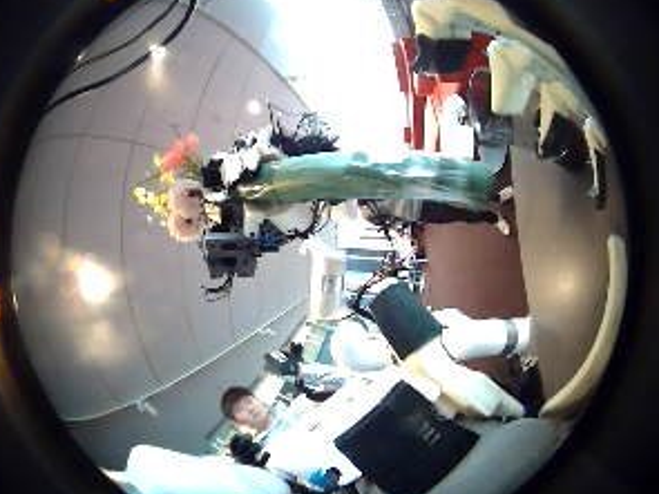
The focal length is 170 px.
For pixel (182, 264) versus pixel (246, 300), the deeper object is pixel (246, 300).
The distance from pixel (432, 235) to pixel (182, 264) is 4.44 m.
Pixel (213, 323) lies at a distance from pixel (217, 387) of about 1.04 m.
Of the two, pixel (213, 323) and pixel (432, 235), the one nearest the camera is pixel (213, 323).
Comparing pixel (217, 387) with pixel (436, 255), the object at greater depth is pixel (436, 255).
From where the picture was taken, pixel (358, 354) is about 0.36 m away.
The distance of pixel (436, 255) from pixel (358, 354) is about 3.58 m.
